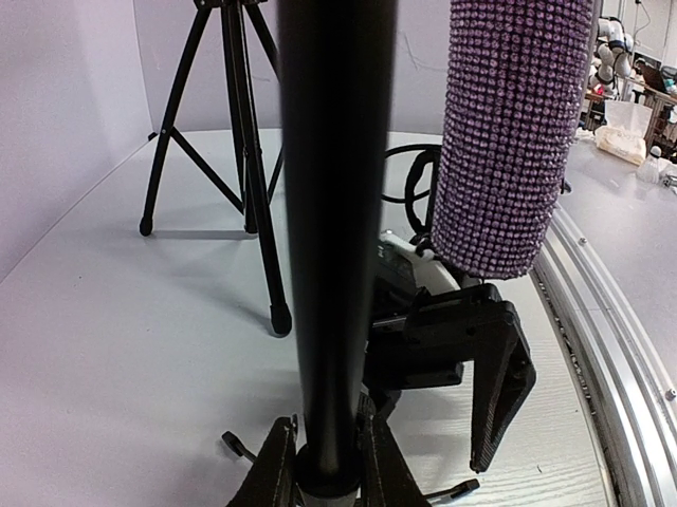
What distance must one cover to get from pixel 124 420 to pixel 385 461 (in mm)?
270

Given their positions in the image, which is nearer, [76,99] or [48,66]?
[48,66]

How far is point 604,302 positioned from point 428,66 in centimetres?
60.3

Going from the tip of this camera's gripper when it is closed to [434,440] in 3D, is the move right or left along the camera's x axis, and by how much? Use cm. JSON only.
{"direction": "right", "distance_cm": 7.9}

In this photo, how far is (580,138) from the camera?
769 mm

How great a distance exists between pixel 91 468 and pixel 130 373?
0.097 metres

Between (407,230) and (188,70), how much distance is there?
0.320m

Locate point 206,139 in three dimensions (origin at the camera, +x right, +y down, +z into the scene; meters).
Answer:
(-0.267, -0.236, 0.738)

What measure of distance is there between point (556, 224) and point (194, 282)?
18.97 inches

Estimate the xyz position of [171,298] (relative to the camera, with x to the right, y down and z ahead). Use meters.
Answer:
(-0.167, 0.054, 0.358)

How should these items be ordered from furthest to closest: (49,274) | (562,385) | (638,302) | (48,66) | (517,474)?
(48,66), (49,274), (638,302), (562,385), (517,474)

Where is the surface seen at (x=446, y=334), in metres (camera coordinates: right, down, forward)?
(0.065, 0.048, 0.189)

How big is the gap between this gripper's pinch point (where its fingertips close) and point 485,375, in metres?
0.104

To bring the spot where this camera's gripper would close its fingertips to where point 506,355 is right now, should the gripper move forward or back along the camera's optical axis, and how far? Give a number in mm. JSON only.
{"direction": "forward", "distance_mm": 67}

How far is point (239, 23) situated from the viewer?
0.882 ft

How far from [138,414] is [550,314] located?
407 millimetres

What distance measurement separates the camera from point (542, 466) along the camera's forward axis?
0.205 m

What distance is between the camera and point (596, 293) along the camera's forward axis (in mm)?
336

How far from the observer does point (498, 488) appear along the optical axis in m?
0.198

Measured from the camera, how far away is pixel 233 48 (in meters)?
0.272

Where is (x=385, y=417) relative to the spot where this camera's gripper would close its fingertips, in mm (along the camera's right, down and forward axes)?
(40, 66, 138)

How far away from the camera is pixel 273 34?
690mm

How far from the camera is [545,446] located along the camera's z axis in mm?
218

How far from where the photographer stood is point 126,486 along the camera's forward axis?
19.8 centimetres

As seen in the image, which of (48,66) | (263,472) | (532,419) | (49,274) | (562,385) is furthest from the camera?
(48,66)

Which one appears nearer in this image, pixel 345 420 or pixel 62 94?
pixel 345 420
